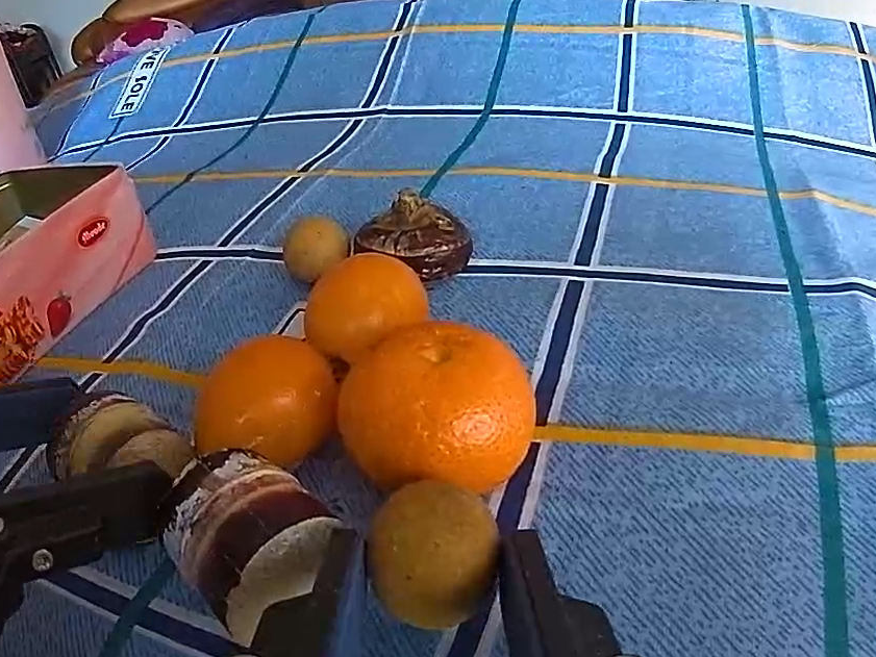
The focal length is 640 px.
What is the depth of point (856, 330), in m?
0.172
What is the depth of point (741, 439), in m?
0.151
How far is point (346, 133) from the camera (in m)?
0.360
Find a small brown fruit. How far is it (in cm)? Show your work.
Position in the image: (431, 550)
Edge pixels: (415, 627), (444, 483)
Size in the image = √((444 − 415)² + (627 − 483)²) = 147 px
True size ≈ 2.8 cm
Depth = focal length × true size ÷ size in the image = 640 × 2.8 ÷ 147 = 12.2 cm
